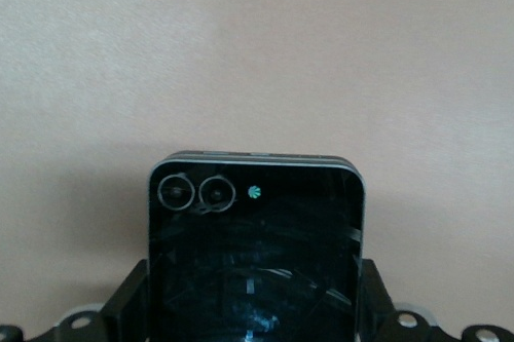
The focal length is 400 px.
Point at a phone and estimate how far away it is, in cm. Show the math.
Pixel: (255, 233)
Edge pixels: (149, 258), (361, 258)
Span in the image = 361 - 149 = 212 px
True span ≈ 7.3 cm
Depth = focal length · true span / span in the image = 400 · 7.3 / 212 = 13.8 cm
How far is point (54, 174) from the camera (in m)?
0.161
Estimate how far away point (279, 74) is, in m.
0.185
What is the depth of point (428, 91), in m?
0.205
